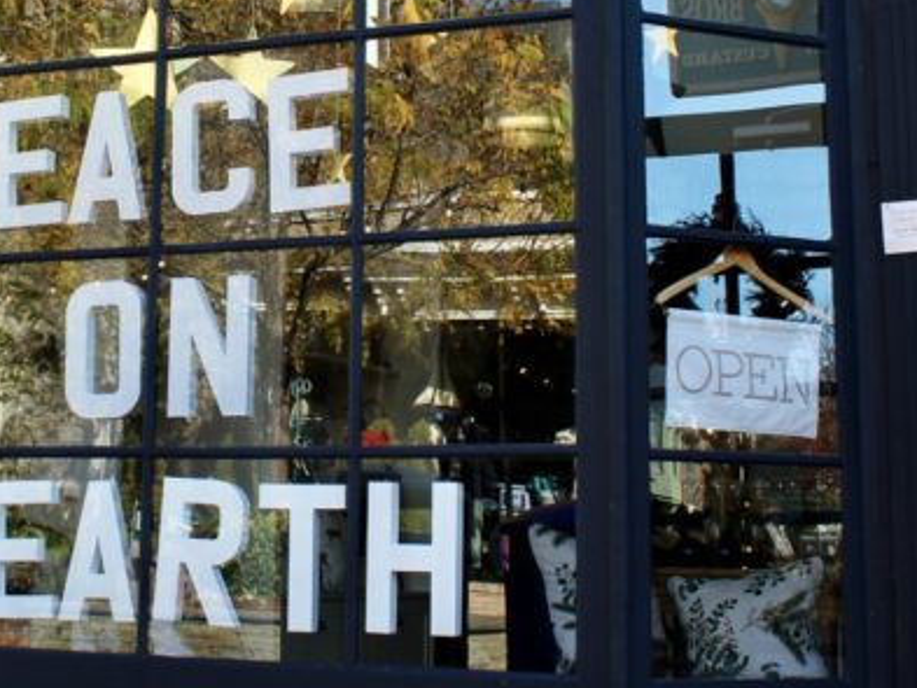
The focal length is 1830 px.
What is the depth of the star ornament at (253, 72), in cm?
586.7
